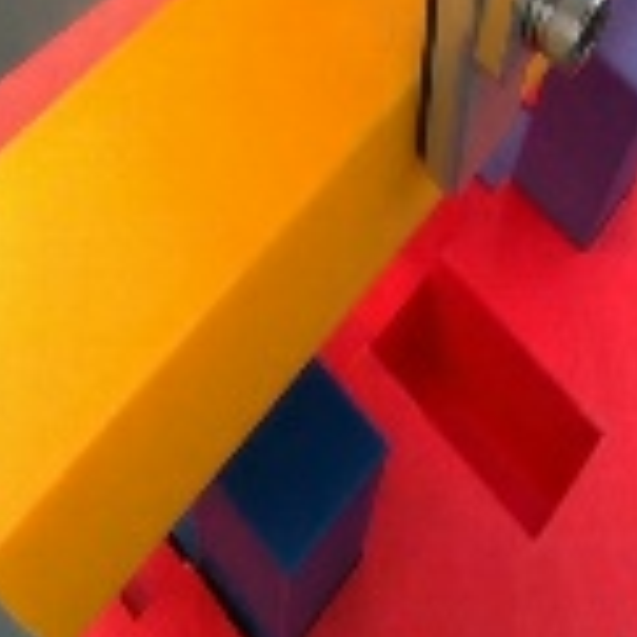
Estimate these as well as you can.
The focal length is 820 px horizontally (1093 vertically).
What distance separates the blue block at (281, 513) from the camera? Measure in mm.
165
